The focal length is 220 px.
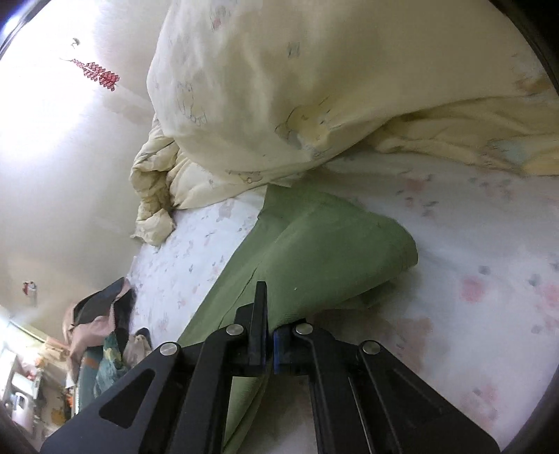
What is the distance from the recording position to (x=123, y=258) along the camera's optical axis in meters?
1.305

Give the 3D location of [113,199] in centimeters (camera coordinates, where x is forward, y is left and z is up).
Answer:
(120.5, 109.9, 23.2)

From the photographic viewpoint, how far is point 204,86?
14.6cm

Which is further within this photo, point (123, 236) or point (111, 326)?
point (123, 236)

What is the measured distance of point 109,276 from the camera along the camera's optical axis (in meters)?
1.249

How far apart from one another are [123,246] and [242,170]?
146.2 centimetres

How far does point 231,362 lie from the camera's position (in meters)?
0.067

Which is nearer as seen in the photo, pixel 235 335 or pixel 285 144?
pixel 235 335

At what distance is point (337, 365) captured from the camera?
57 millimetres

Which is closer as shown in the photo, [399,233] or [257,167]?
[399,233]

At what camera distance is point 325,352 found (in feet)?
0.211

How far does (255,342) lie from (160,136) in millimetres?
794

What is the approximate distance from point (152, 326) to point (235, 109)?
1.947 feet

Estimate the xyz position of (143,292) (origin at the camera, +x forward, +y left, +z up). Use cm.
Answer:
(76.2, 52.6, -24.9)

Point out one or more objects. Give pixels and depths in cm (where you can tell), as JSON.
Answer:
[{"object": "cream quilt", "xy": [279, 87], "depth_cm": 11.9}, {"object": "floral sheet", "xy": [471, 279]}]

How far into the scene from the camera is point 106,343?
1.232 feet

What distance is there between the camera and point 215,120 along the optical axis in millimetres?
178

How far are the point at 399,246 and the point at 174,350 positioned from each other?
0.133 metres
